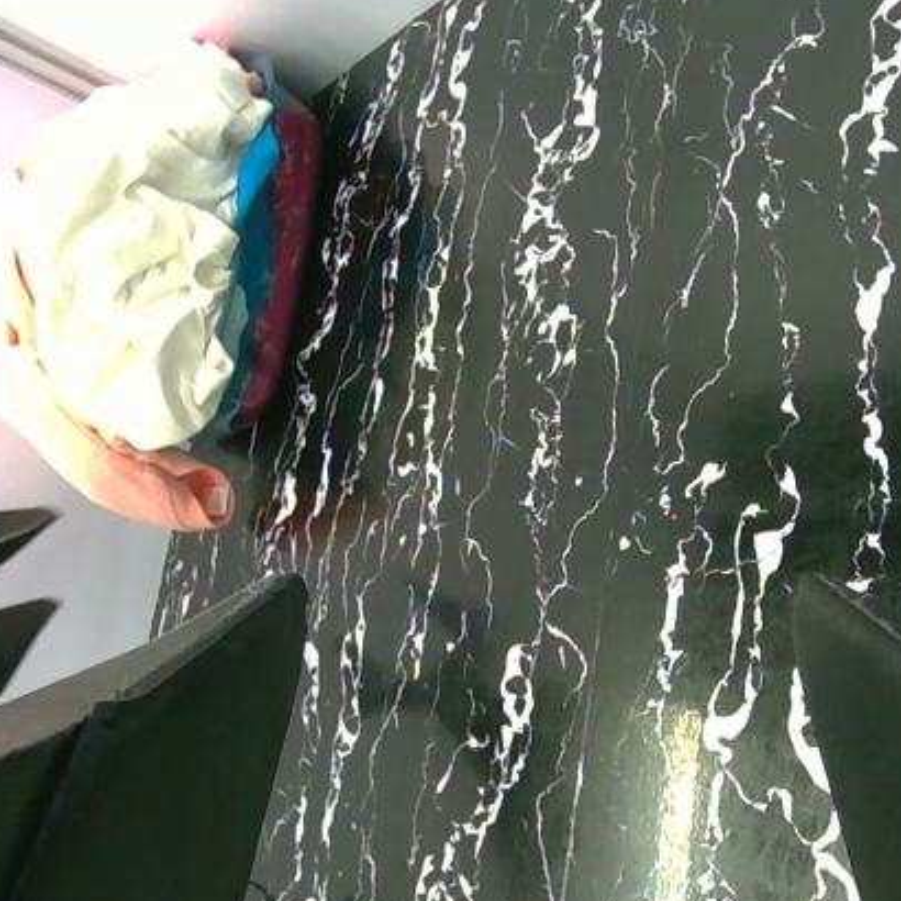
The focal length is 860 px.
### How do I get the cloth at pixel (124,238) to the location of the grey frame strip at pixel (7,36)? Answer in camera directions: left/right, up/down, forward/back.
194 mm left, 236 mm up, 167 mm forward.

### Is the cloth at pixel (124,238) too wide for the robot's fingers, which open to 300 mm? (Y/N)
N.

